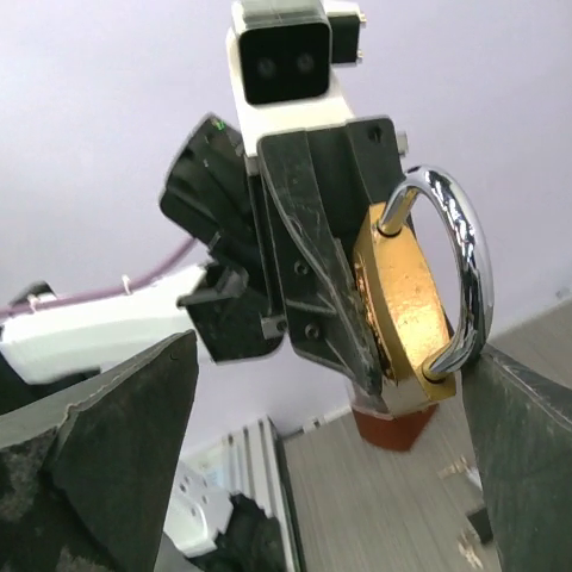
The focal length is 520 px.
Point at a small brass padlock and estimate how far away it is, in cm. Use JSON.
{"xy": [396, 285], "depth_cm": 16.2}
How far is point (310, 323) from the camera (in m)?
0.24
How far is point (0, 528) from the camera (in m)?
0.06
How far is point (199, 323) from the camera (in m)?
0.36
